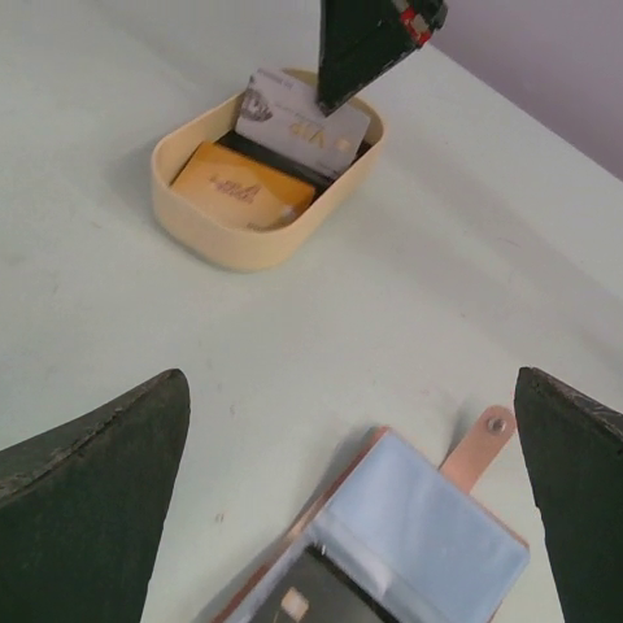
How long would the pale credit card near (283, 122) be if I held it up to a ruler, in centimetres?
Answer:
8.6 centimetres
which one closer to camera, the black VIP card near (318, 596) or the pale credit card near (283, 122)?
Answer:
the black VIP card
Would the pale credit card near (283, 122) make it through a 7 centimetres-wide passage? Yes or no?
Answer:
yes
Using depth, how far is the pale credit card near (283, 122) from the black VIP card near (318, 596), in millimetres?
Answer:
301 millimetres
